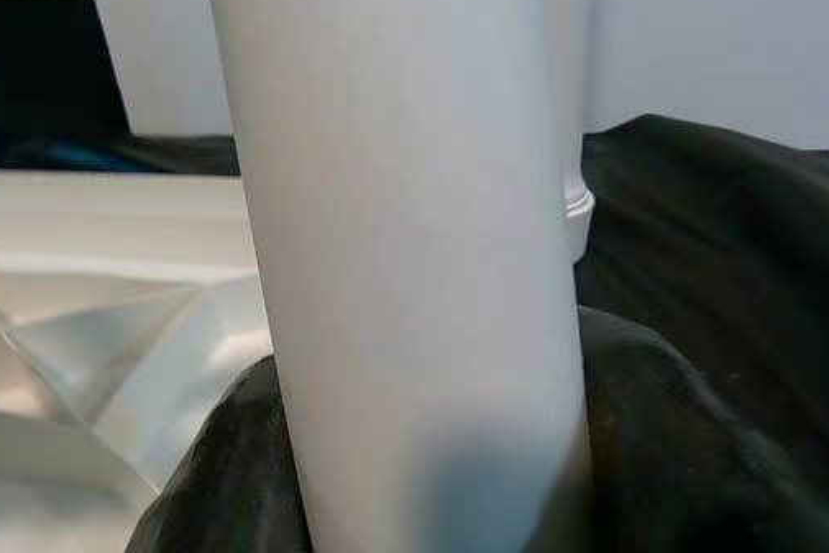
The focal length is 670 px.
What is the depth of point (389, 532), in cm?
6.3
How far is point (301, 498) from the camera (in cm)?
6.9
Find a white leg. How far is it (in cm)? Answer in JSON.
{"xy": [381, 20], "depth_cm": 5.7}
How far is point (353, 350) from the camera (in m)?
0.06
